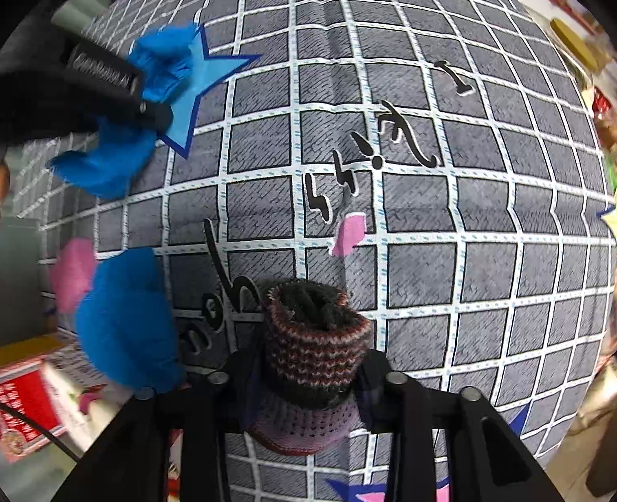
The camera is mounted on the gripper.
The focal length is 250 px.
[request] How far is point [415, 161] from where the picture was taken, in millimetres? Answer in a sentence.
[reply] Point [415, 161] lies at roughly 120 mm from the camera.
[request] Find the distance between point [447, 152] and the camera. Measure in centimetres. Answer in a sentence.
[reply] Along the camera's viewing axis, point [447, 152] is 11.7 cm out.
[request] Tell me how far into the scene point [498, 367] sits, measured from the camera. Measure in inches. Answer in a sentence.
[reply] Point [498, 367] sits 4.4 in from the camera.
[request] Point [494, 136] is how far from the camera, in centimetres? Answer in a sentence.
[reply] From the lens, point [494, 136] is about 11.2 cm away.
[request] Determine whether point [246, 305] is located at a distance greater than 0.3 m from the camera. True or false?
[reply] False.
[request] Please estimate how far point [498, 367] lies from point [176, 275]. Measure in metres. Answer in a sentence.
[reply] A string stretched from point [498, 367] to point [176, 275] would measure 0.213 m.
